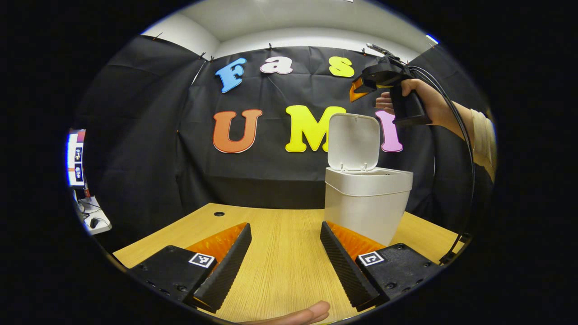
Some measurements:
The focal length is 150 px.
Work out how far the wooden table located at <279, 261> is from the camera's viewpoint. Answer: 11.6 inches
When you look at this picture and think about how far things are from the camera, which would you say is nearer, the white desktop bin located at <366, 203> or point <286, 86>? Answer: The white desktop bin located at <366, 203>
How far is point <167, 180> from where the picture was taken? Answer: 24.9 inches
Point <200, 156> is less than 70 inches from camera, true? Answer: Yes
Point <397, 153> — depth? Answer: 27.9 inches
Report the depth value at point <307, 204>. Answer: 28.5 inches
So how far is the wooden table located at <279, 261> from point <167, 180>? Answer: 31.0 inches
